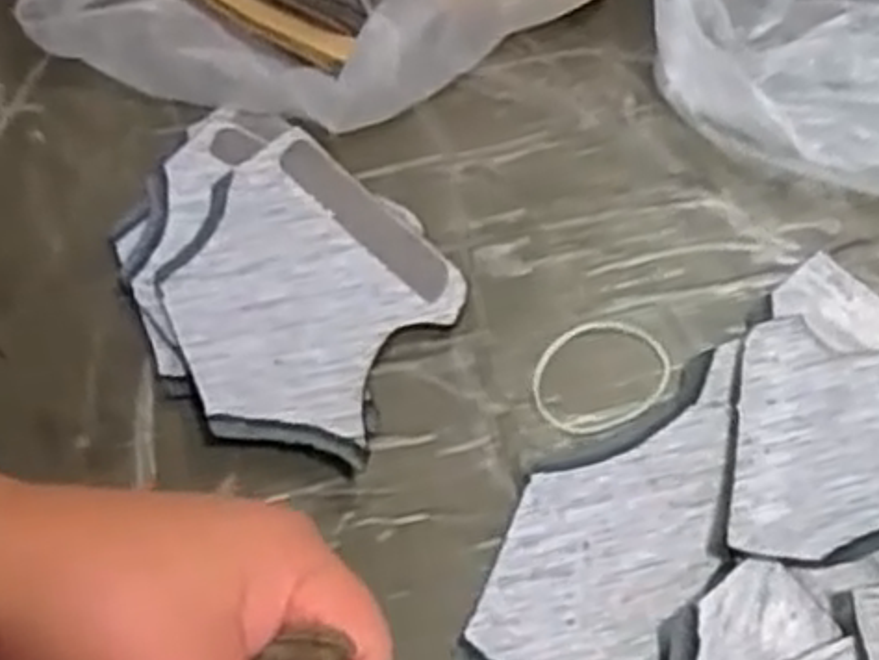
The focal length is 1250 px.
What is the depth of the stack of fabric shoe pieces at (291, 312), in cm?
46.7
